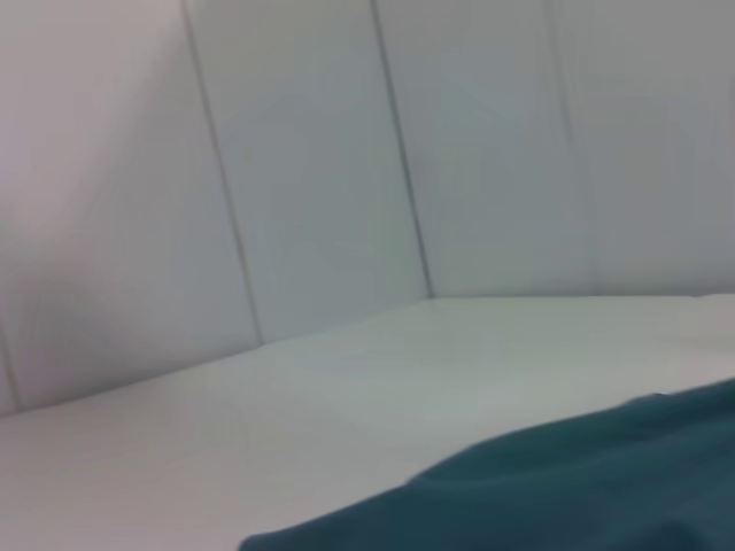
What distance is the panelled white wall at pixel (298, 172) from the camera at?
128.0 centimetres

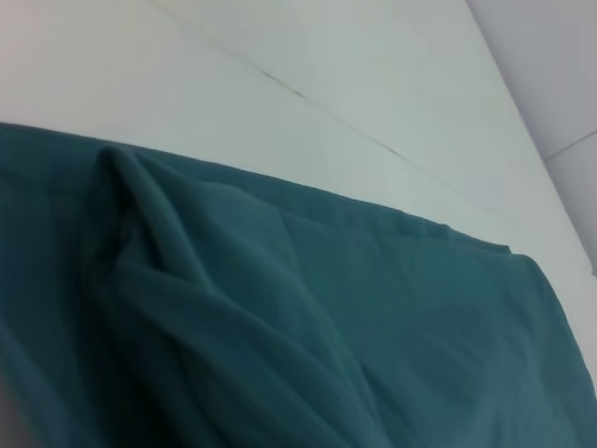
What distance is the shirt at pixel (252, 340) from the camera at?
24.0 centimetres

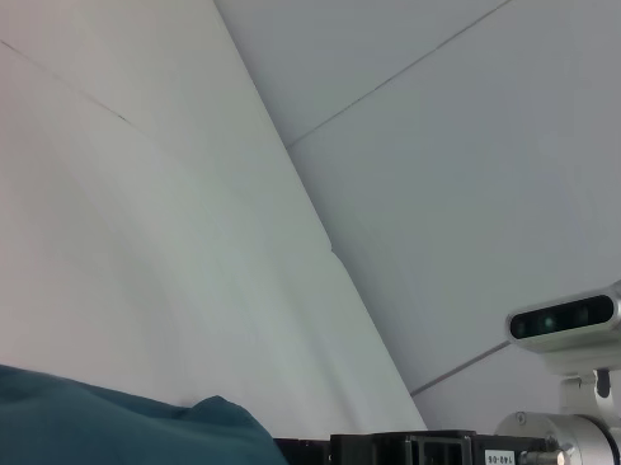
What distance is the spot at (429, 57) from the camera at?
103.7 centimetres

